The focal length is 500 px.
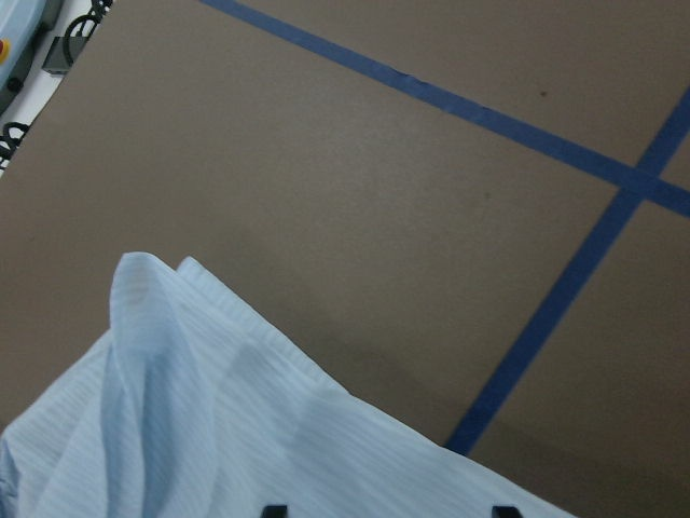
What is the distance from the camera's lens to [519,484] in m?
0.199

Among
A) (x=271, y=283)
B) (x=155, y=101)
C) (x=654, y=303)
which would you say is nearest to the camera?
(x=654, y=303)

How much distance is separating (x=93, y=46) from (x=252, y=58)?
0.164 m

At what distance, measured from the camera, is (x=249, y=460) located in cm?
23.9

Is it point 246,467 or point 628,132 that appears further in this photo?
point 246,467

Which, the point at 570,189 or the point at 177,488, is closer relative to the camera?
the point at 570,189

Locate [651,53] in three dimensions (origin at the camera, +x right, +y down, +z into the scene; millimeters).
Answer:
(135, -90, 220)

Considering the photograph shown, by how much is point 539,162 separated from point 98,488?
289mm

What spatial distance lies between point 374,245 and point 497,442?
0.347 ft

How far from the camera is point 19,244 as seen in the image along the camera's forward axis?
0.367 m

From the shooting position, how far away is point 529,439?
0.201 m

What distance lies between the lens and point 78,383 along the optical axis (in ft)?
1.007

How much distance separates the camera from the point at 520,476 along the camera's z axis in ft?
0.653

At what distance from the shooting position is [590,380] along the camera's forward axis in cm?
19.8

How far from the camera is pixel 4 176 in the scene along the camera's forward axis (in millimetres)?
398

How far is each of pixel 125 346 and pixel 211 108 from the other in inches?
6.23

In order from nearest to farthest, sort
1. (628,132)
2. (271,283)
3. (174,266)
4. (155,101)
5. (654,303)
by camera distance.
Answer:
1. (654,303)
2. (628,132)
3. (271,283)
4. (174,266)
5. (155,101)

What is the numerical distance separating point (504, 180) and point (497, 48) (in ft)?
0.237

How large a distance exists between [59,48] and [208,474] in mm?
553

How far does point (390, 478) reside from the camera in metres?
0.209

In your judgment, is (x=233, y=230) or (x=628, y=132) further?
(x=233, y=230)

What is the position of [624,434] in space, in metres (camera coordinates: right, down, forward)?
(0.105, 0.067, 0.188)

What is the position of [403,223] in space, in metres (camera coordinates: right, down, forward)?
(0.029, -0.017, 0.248)
